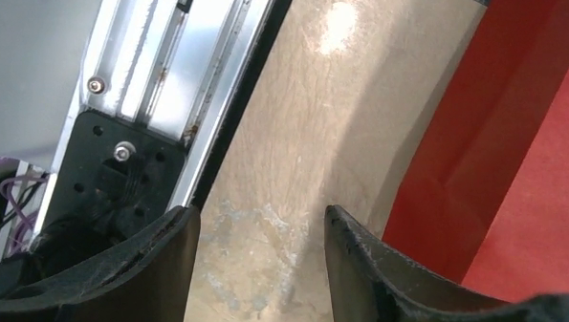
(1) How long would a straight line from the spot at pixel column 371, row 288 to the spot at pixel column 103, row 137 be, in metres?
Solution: I get 0.217 metres.
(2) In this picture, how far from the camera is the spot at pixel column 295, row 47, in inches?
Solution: Roughly 9.5 inches from the viewpoint.
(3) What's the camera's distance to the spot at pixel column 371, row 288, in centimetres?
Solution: The depth is 7.9 centimetres.
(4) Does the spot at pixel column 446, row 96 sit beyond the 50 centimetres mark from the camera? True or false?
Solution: false
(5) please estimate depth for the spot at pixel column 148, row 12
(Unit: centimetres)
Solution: Approximately 22.9 centimetres.
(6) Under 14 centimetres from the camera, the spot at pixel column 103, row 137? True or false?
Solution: false
